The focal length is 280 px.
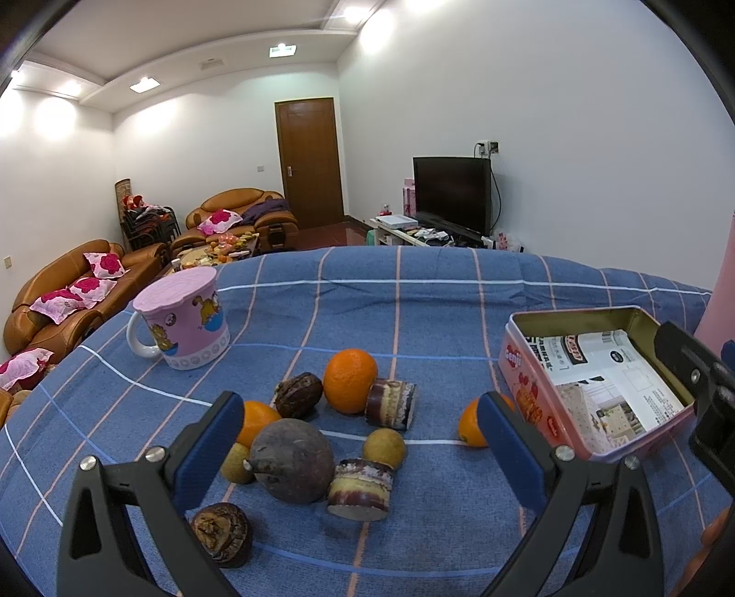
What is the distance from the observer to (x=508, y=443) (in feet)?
0.247

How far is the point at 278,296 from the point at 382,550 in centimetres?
29.1

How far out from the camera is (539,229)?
1.188 meters

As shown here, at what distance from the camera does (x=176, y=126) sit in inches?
109.01

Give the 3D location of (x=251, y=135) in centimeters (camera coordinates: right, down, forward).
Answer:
(-156.4, -260.9, 328.5)

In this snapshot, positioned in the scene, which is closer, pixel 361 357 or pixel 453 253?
pixel 361 357

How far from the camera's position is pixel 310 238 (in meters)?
3.712

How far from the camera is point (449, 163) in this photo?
4.957 feet

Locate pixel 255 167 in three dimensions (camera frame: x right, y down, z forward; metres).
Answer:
(-1.514, -2.139, 3.520)

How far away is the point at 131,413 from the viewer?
19.3 centimetres

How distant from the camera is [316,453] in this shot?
13.2 cm

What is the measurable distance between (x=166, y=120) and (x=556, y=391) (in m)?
4.843

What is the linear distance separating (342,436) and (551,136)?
1.497 m

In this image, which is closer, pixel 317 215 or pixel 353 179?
pixel 353 179

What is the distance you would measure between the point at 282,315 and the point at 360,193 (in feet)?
12.143

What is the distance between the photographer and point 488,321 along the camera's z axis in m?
0.271

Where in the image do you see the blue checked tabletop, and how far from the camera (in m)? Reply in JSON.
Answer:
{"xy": [413, 321], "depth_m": 0.286}

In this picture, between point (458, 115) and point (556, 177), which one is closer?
point (556, 177)
